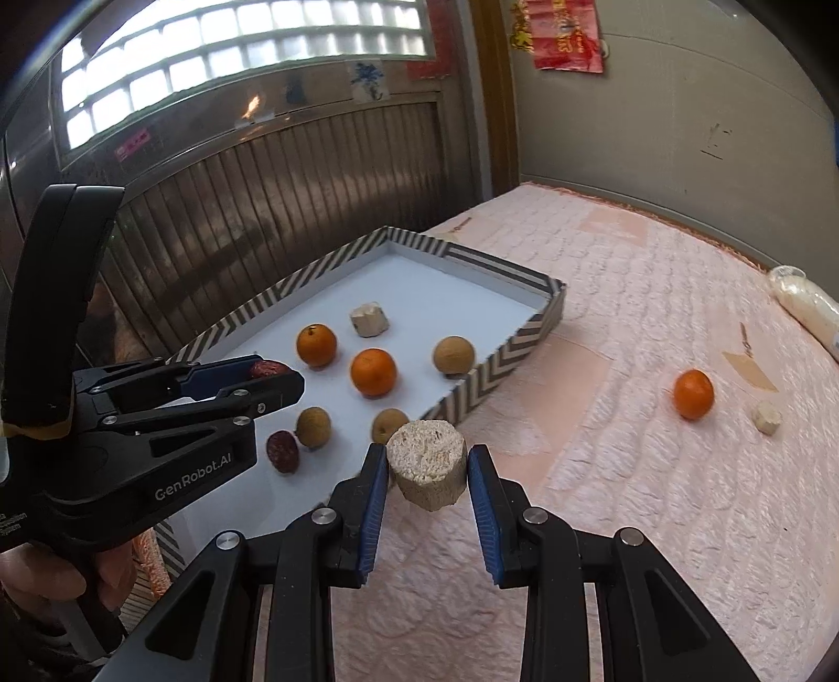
The depth of the orange at (374, 368) is 204 millimetres.
The physical width of the orange at (374, 368) comes out to 30 millimetres.
The estimated depth of the tan round fruit at (388, 420) from the camera is 178 millimetres.
The tan round fruit at (388, 420) and the orange at (374, 368) sit about 41 millimetres from each other.
